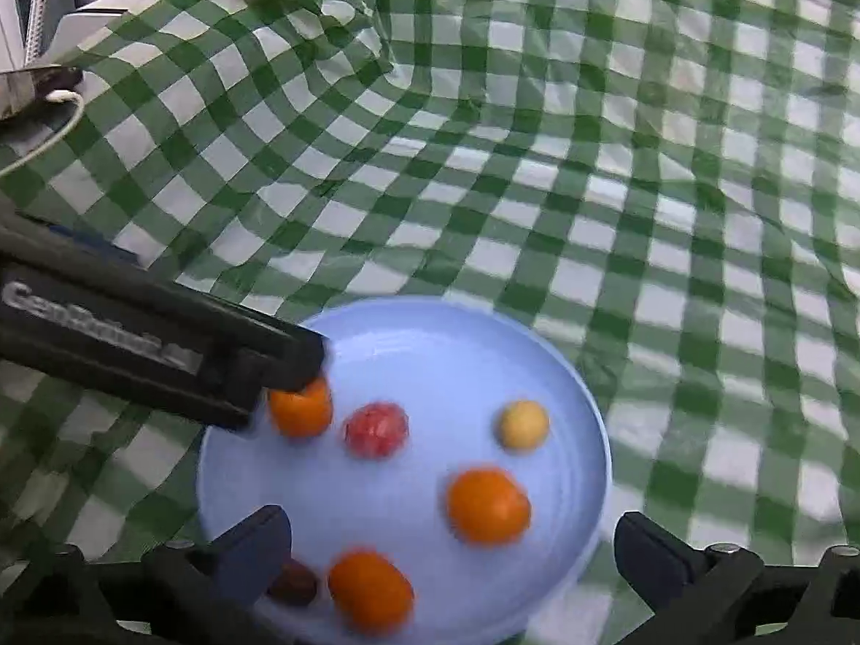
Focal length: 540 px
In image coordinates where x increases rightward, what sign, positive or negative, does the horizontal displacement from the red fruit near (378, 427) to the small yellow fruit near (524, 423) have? positive
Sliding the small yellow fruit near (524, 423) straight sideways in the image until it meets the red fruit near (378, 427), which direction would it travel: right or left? left
